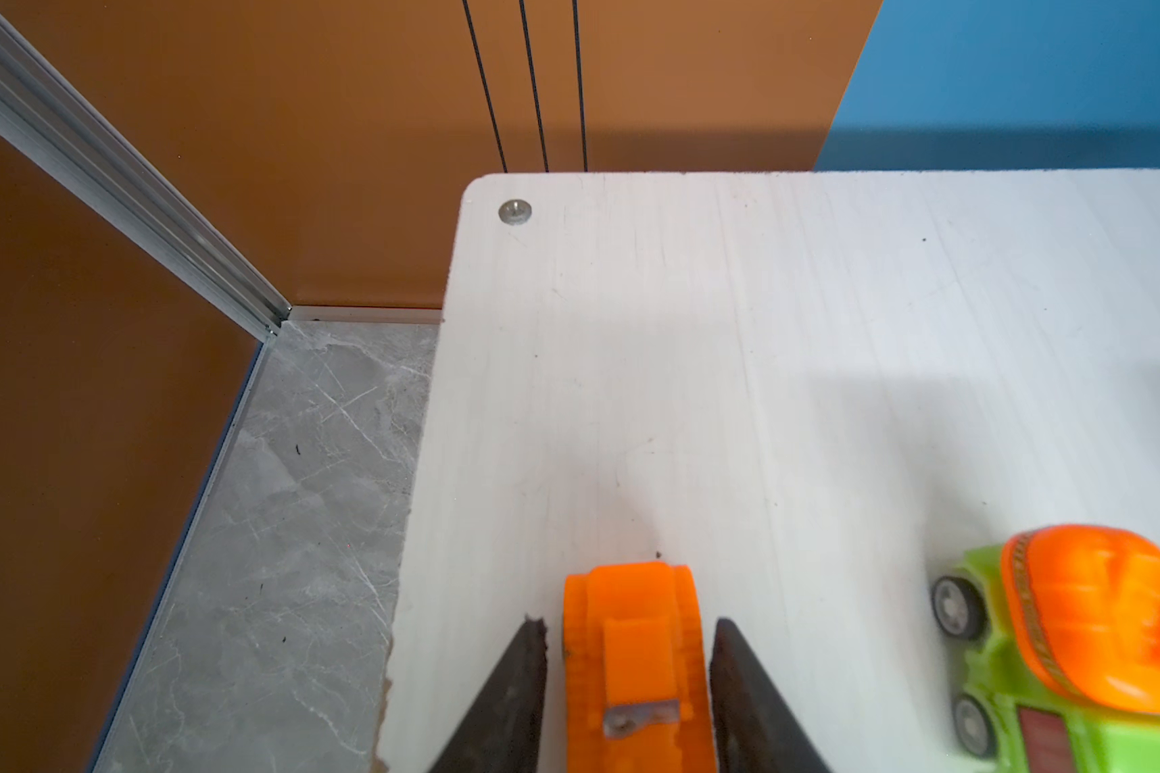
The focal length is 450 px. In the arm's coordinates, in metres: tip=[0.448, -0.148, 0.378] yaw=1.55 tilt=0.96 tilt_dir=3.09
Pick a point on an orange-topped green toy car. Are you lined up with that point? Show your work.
Orange-topped green toy car: pixel (1087, 657)
Spot straight below the gripper: (623, 648)
Error right in the image ≈ 0.081 m
Error up in the image ≈ -0.002 m
Image right, in the arm's axes = (cos(yaw), sin(yaw)) = (cos(1.55), sin(1.55)) = (0.021, 1.000)
Image up, in the arm's axes = (-sin(yaw), cos(yaw)) = (-1.000, 0.021)
Move = error right × image right + error up × image up = 0.081 × (0.021, 1.000) + (-0.002) × (-1.000, 0.021) = (0.004, 0.081) m
Target = tip + move = (0.448, -0.148) + (0.004, 0.081) = (0.452, -0.067) m
Length of the move = √(0.004² + 0.081²) = 0.081 m
Lined up (within 0.02 m)? 0.081 ≥ 0.02, so no
